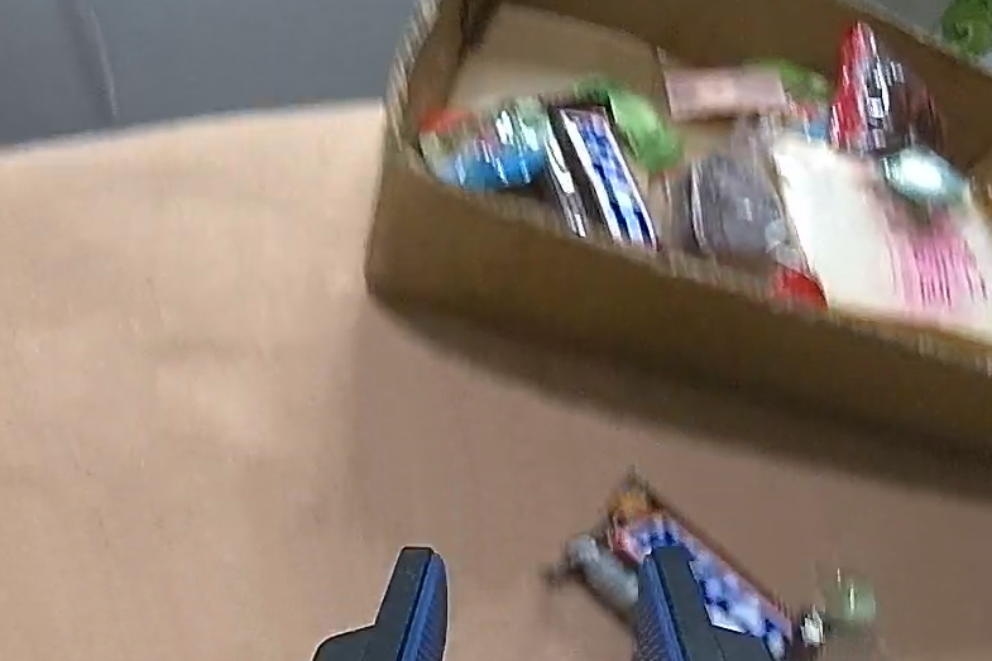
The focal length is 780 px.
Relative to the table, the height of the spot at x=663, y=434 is 0 in.
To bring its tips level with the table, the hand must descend 3 in.
